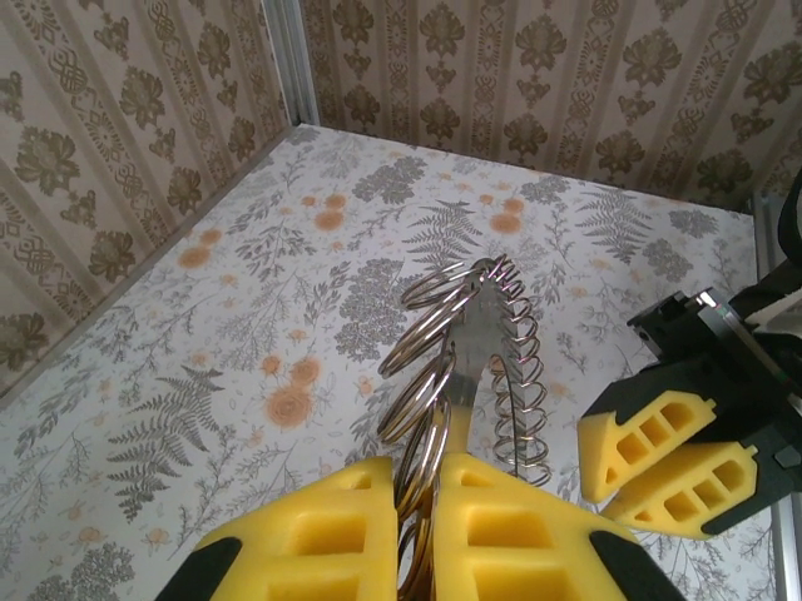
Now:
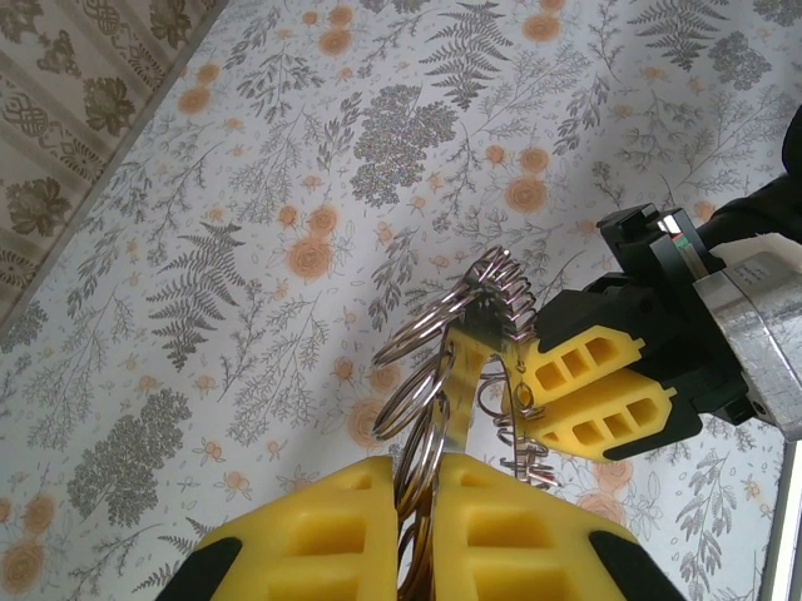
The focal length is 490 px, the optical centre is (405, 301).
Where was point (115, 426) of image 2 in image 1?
[36, 589]
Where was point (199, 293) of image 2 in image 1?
[168, 436]
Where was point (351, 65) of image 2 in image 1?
[342, 240]
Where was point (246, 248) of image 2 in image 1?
[224, 393]
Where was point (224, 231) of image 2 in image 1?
[205, 375]
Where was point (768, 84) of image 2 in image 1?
[693, 279]
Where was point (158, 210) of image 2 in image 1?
[140, 352]
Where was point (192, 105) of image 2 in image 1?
[191, 261]
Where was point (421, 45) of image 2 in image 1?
[404, 229]
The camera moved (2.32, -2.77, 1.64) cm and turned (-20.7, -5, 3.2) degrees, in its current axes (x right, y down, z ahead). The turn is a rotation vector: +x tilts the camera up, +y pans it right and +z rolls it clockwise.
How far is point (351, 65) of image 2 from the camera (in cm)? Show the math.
Same point in image 1: (342, 240)
Lens distortion: small
With the camera's turn undone = (342, 240) rotated by (20.7, 5, -3.2) degrees = (372, 47)
Disparity in x = 372 - 351 = 21 px
Pixels from centre = 372 - 405 = -33 px
Depth = (focal length * move right - pixels from centre * move ahead) / disparity = (490 * 2.32 - (-33) * 1.64) / 21 = (1136.8 - (-54.12)) / 21 = 1190.92 / 21 = 56.7 cm
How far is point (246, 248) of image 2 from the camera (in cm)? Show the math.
Same point in image 1: (224, 393)
Lens distortion: small
With the camera's turn undone = (224, 393) rotated by (20.7, 5, -3.2) degrees = (273, 222)
Disparity in x = 273 - 246 = 27 px
Pixels from centre = 273 - 405 = -132 px
Depth = (focal length * move right - pixels from centre * move ahead) / disparity = (490 * 2.32 - (-132) * 1.64) / 27 = (1136.8 - (-216.48)) / 27 = 1353.28 / 27 = 50.1 cm
